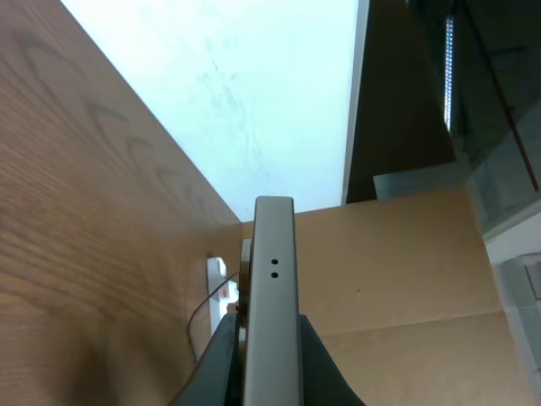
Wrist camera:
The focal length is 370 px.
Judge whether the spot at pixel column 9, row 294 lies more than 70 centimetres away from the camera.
No.
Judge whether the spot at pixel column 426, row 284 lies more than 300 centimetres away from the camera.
No.
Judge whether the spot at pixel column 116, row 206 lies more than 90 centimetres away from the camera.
No.
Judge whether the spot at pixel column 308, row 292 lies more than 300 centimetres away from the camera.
No.
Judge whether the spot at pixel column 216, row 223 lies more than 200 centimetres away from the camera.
No.
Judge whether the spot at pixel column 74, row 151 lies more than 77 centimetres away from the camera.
No.
